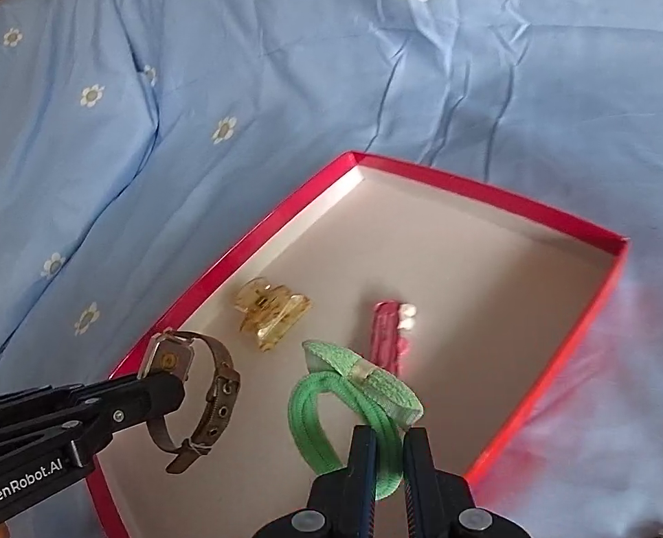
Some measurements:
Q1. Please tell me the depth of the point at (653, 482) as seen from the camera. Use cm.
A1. 11.1 cm

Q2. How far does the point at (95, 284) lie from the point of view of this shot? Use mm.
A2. 471 mm

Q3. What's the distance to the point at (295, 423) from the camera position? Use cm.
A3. 12.9 cm

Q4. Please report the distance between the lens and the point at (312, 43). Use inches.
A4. 18.0 in

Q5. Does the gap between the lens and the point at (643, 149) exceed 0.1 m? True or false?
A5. true

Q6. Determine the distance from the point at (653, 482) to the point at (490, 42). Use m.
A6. 0.389 m

